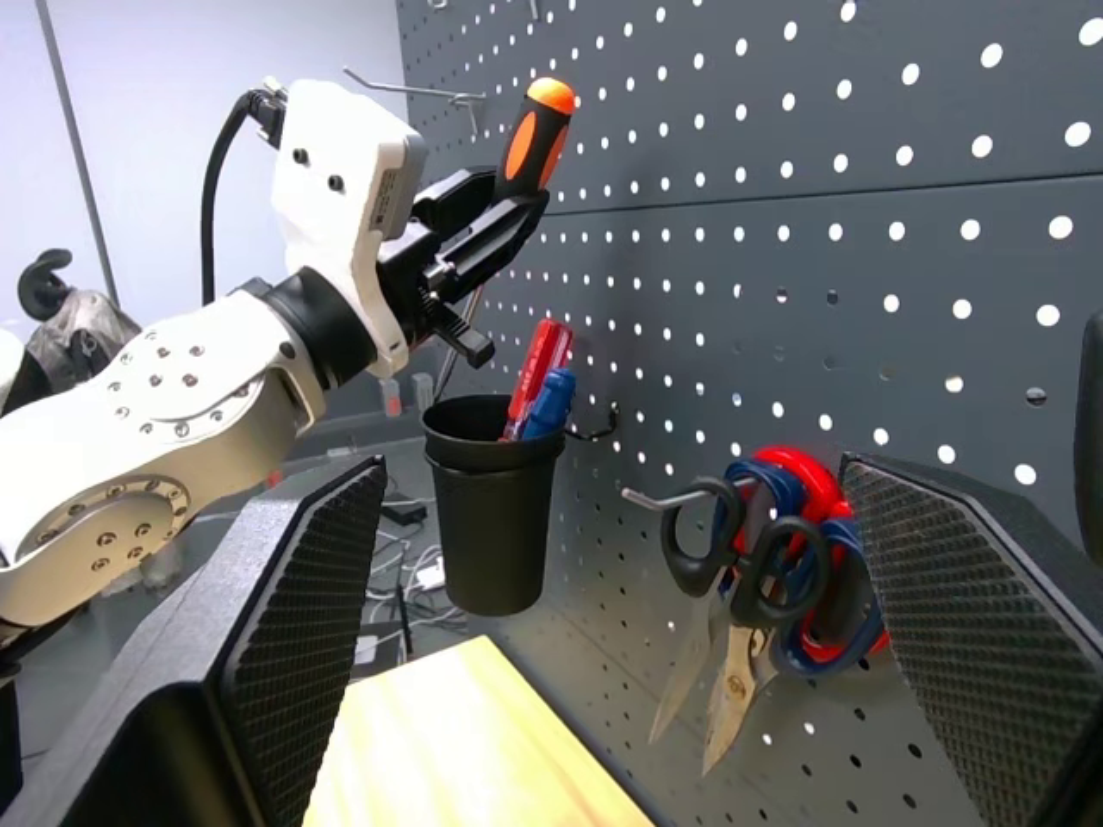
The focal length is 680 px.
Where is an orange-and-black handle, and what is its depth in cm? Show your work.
Location: (538, 136)
Opposite edges: (515, 195), (560, 81)
Apparent size = sqrt((560 - 515)^2 + (195 - 81)^2) = 123 px
Real size: about 5.6 cm
Depth = focal length * real size / apparent size = 680 * 5.6 / 123 = 31.0 cm
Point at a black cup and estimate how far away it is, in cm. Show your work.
Location: (492, 483)
Opposite edges: (437, 511), (550, 498)
Apparent size = sqrt((550 - 437)^2 + (511 - 498)^2) = 114 px
Real size: about 6.5 cm
Depth = focal length * real size / apparent size = 680 * 6.5 / 114 = 38.8 cm
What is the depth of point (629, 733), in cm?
46.0
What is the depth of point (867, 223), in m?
0.23
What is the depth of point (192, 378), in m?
0.24
